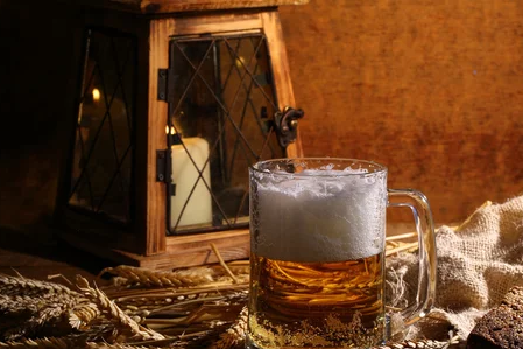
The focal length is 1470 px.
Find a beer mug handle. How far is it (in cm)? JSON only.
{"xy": [423, 252], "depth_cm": 102.8}
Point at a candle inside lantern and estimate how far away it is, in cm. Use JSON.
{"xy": [190, 183], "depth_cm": 123.9}
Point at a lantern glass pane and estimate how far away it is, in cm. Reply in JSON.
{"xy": [218, 127], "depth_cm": 124.3}
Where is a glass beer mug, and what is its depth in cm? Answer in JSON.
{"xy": [323, 270], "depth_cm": 94.5}
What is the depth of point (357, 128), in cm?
146.6
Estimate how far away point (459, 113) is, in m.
1.462
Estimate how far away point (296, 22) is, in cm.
143.3
